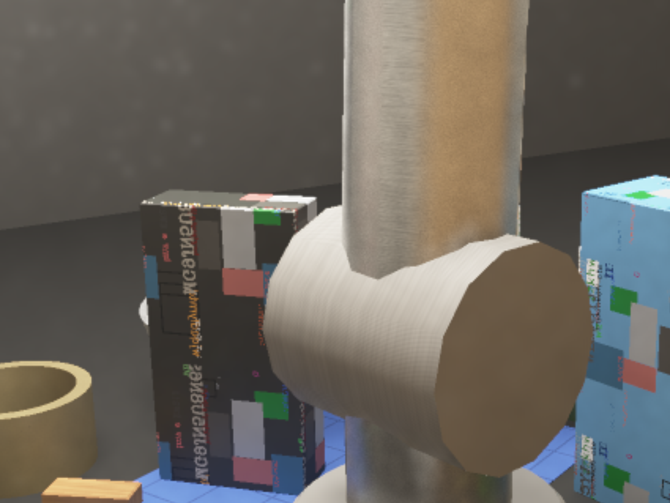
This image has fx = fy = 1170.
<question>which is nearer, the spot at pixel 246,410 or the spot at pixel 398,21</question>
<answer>spot at pixel 398,21</answer>
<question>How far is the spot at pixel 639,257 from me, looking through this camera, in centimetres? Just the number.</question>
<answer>58.7</answer>
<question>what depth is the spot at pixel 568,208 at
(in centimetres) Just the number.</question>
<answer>132.0</answer>
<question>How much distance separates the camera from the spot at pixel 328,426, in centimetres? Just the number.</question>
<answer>75.6</answer>
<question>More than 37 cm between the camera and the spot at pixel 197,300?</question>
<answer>Yes.</answer>
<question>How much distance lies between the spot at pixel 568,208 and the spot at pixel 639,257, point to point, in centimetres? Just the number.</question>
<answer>74.4</answer>
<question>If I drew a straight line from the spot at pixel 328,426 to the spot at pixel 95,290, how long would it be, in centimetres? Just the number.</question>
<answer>38.1</answer>
